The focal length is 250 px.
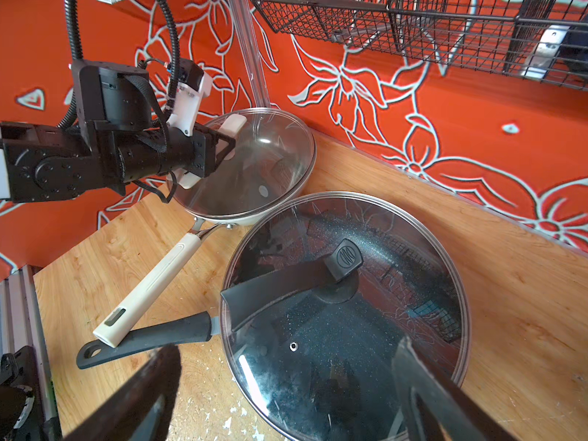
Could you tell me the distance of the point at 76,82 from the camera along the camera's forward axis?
23.6 centimetres

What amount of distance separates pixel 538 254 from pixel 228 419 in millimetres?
540

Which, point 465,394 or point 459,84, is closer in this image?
point 465,394

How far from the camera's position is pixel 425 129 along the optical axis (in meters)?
0.483

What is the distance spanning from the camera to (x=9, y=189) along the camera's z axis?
21.8cm

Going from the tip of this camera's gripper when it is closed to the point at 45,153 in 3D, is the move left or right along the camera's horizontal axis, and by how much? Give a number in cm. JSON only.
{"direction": "left", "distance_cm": 23.9}

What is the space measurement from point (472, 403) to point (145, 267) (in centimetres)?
59.9

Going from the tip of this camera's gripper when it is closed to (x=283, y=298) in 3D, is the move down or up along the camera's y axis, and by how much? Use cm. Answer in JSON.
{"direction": "down", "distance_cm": 2.9}

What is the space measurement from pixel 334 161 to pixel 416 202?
0.222m

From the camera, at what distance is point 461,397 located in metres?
0.064

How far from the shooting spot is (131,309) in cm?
34.2

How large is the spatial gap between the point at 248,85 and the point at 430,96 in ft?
1.706

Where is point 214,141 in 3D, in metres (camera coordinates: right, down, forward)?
(-0.124, -0.114, 0.376)

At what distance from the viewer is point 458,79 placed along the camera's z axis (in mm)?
399

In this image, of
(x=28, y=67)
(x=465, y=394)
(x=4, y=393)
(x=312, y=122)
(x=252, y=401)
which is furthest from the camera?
(x=312, y=122)

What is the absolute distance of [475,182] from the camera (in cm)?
47.4

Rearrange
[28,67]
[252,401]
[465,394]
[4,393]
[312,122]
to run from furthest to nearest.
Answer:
[312,122] → [28,67] → [4,393] → [252,401] → [465,394]

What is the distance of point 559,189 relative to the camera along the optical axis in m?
0.389

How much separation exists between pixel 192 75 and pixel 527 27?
0.393 meters

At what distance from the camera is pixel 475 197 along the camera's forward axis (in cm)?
49.0

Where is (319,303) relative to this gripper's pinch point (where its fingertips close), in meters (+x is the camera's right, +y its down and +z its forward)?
(0.034, 0.050, 0.226)

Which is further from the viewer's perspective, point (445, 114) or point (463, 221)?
point (463, 221)

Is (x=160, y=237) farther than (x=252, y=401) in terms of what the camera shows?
Yes

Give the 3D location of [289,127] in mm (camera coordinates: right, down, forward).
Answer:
(-12, -212, 598)

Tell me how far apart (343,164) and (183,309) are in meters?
0.471

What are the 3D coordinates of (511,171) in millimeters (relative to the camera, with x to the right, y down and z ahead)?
(363, -76, 421)

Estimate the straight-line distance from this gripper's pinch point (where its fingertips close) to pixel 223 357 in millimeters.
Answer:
358
